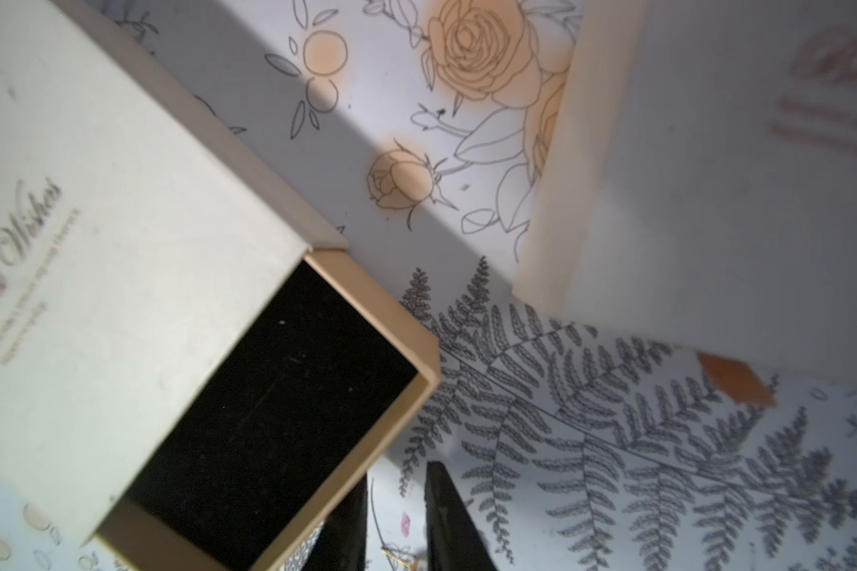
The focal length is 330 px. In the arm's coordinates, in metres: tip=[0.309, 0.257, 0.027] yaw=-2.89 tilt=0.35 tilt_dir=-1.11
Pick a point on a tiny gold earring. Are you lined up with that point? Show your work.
Tiny gold earring: at (398, 558)
Going straight down, the gripper lands at: (398, 453)
Gap right in the picture ≈ 0.001 m
Gap up in the picture ≈ -0.037 m
Picture right, in the arm's axes = (cos(yaw), sin(yaw)) = (cos(-2.89), sin(-2.89)) = (-0.969, -0.249)
Picture up, in the arm's axes = (-sin(yaw), cos(yaw)) = (0.249, -0.969)
Move = gap right × picture right + gap up × picture up = 0.001 × (-0.969, -0.249) + (-0.037) × (0.249, -0.969) = (-0.010, 0.036) m
Goal = tip + move = (0.309, 0.257) + (-0.010, 0.036) = (0.299, 0.293) m
Distance to move = √((-0.010)² + 0.036²) = 0.037 m
Lined up (within 0.02 m)? 0.037 ≥ 0.02, so no
